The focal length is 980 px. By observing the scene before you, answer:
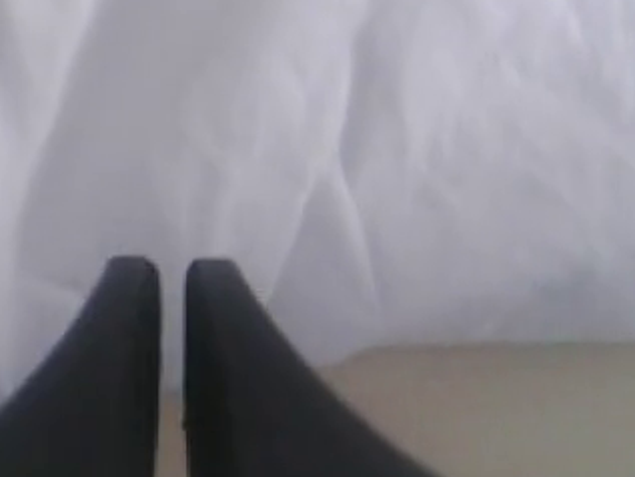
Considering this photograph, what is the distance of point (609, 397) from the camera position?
253mm

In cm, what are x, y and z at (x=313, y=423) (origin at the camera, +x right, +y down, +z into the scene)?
(-0.1, 1.6, 8.9)

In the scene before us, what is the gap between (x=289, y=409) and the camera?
91mm

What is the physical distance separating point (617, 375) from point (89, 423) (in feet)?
0.626

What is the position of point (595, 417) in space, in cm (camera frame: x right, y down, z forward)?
(6.5, 4.1, 25.1)

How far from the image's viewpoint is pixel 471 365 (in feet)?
0.758

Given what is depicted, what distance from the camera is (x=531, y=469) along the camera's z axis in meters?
0.242

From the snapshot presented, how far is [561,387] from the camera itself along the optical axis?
24.5 centimetres

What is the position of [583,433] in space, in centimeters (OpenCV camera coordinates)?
(6.1, 4.5, 25.0)

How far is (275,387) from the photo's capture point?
0.095 metres

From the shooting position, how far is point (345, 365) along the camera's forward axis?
213 millimetres

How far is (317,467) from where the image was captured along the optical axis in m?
0.081

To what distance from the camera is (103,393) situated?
94mm
